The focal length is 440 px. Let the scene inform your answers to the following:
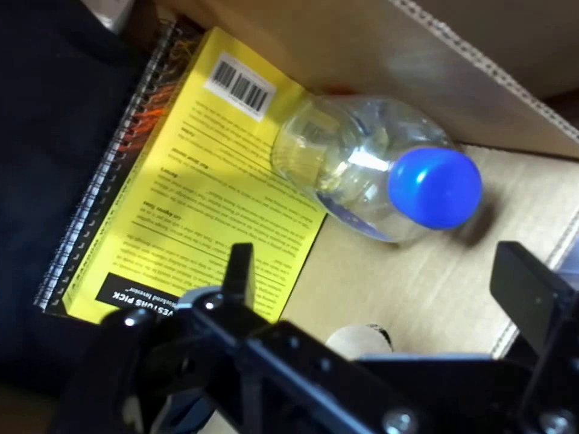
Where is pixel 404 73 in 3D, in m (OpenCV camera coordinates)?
(0.048, -0.060, 0.184)

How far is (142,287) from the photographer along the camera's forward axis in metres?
0.31

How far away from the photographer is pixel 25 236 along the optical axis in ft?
1.03

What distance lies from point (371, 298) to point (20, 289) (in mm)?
251

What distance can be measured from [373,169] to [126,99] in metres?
0.20

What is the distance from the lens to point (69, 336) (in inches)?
13.24

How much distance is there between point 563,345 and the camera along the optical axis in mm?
92

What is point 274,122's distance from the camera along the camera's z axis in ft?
1.06

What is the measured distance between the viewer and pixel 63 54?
1.004ft

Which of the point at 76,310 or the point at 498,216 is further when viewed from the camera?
the point at 76,310

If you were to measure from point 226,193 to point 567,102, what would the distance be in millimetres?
215

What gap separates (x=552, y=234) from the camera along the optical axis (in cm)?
17.4

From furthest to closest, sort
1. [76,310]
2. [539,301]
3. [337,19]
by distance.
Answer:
[76,310] → [337,19] → [539,301]

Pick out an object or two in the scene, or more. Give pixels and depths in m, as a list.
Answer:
- bottle (371, 174): 0.217 m
- blue cap (435, 188): 0.177 m
- yellow book (207, 198): 0.314 m
- box wall (449, 90): 0.176 m

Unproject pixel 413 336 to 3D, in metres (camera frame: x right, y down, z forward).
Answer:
(0.061, 0.058, 0.216)

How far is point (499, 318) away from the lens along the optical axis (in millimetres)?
180

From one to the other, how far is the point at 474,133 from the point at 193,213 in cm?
19.0

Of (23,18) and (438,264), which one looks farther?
(23,18)
